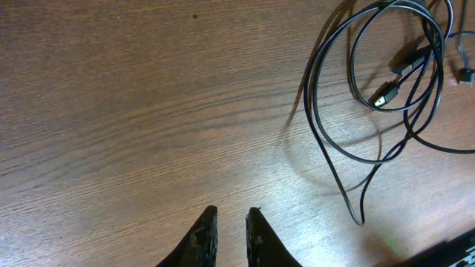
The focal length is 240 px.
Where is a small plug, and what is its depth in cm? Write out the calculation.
Location: (384, 93)
Opposite edges: (373, 105), (396, 83)
Apparent size = sqrt((396 - 373)^2 + (105 - 83)^2) = 32 px
Real size ≈ 3.5 cm
Depth = focal length * real size / apparent size = 240 * 3.5 / 32 = 26.2 cm
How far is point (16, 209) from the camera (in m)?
0.179
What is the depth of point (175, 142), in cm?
20.5
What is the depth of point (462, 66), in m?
0.295
